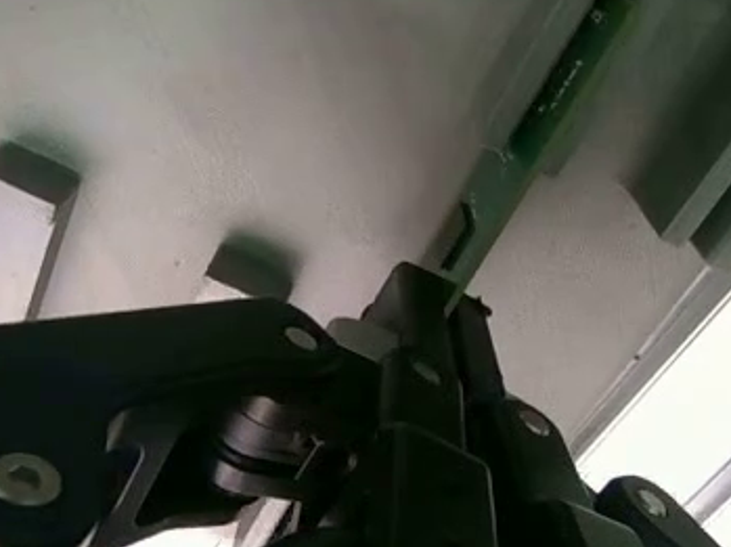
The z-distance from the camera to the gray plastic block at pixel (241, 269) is 6.6 inches.
